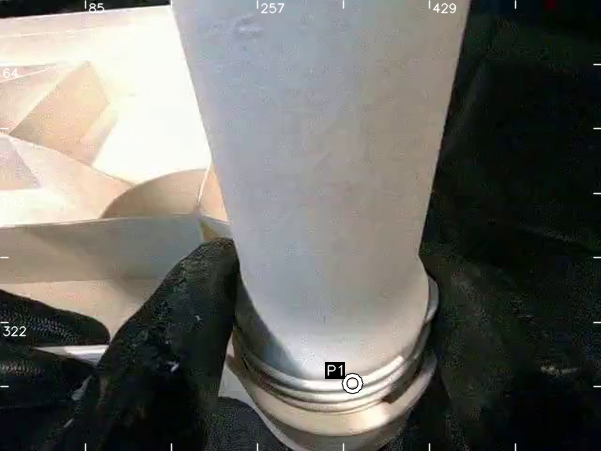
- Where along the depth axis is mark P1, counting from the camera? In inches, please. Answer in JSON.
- {"answer_in": 3.0}
